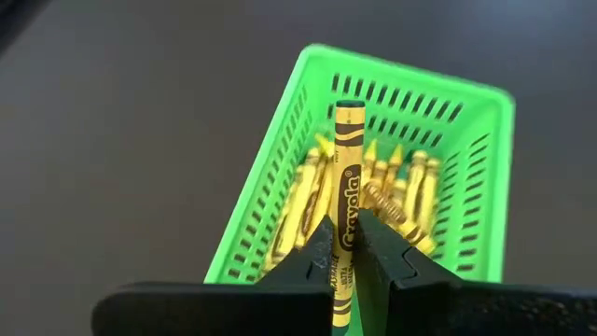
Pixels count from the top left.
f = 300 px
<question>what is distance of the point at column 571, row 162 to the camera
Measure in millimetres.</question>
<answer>200 mm</answer>
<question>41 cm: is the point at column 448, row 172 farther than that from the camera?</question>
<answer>Nope</answer>
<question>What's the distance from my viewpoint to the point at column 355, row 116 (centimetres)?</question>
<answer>8.5 cm</answer>
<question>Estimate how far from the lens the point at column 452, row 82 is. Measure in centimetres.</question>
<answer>15.8 cm</answer>
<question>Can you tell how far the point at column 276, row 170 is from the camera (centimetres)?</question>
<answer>16.1 cm</answer>
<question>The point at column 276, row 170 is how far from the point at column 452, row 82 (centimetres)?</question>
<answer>10.4 cm</answer>
